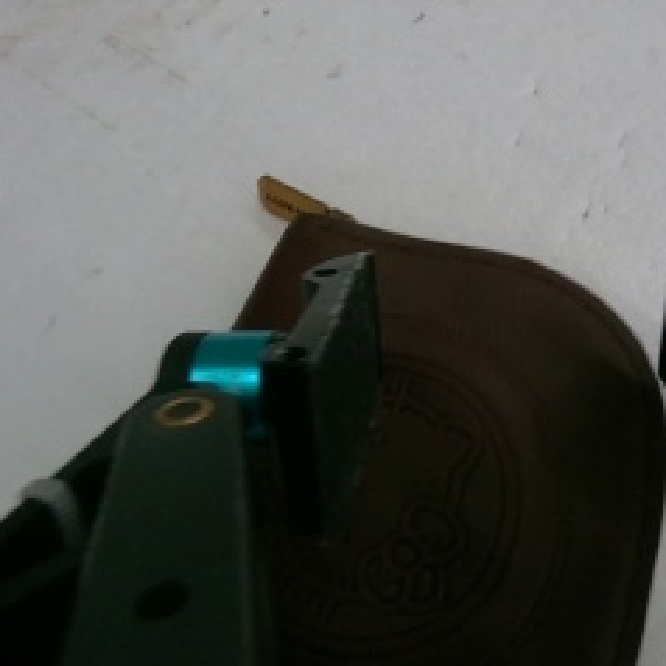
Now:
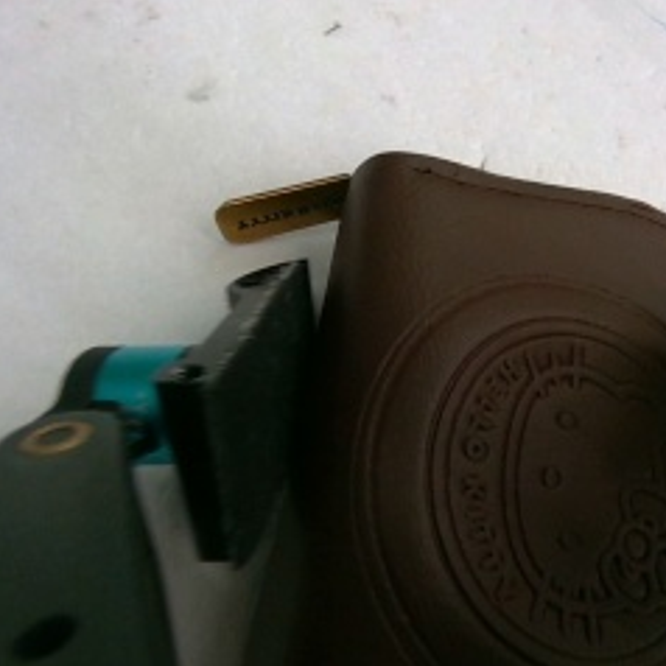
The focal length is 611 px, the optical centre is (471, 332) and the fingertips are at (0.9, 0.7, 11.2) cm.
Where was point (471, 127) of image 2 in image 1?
[526, 65]
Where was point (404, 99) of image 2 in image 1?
[473, 54]
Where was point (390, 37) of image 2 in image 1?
[460, 15]
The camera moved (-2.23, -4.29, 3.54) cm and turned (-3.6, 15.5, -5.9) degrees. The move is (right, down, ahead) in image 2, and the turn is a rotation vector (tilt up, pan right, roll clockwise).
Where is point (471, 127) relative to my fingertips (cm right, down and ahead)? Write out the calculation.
Match in image 1: (526, 65)
Lens distortion: small
With the camera's turn undone = (526, 65) rotated by (3.6, -15.5, 5.9) degrees = (389, 15)
Disparity in y = 15 − 127 = -112 px
Pixels from centre = 15 − 332 = -317 px
Depth = (focal length × move down − pixels from centre × move ahead) / disparity = (611 × (-4.29) − (-317) × 3.54) / (-112) = (-2621.19 − (-1122.18)) / (-112) = -1499.01 / (-112) = 13.4 cm
Right of the camera = (x − centre x) × depth / focal length = (471 − 471) × 13.4 / 611 = 0.0 cm
Down from the camera = (y − centre y) × depth / focal length = (127 − 332) × 13.4 / 611 = -4.5 cm
From the fingertips = (right, down, depth) − fingertips = (0.0, -4.5, 13.4) − (0.9, 0.7, 11.2) = (-0.9, -5.2, 2.2) cm
Between the fingers? no
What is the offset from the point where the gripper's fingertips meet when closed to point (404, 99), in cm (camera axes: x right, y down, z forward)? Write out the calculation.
Match in image 1: (473, 54)
Lens distortion: small
With the camera's turn undone = (473, 54) rotated by (3.6, -15.5, 5.9) degrees = (334, -10)
Disparity in y = -10 − 99 = -109 px
Pixels from centre = -10 − 332 = -342 px
Depth = (focal length × move down − pixels from centre × move ahead) / disparity = (611 × (-4.29) − (-342) × 3.54) / (-109) = (-2621.19 − (-1210.68)) / (-109) = -1410.51 / (-109) = 12.9 cm
Right of the camera = (x − centre x) × depth / focal length = (404 − 471) × 12.9 / 611 = -1.4 cm
Down from the camera = (y − centre y) × depth / focal length = (99 − 332) × 12.9 / 611 = -4.9 cm
From the fingertips = (right, down, depth) − fingertips = (-1.4, -4.9, 12.9) − (0.9, 0.7, 11.2) = (-2.3, -5.6, 1.7) cm
Between the fingers? no
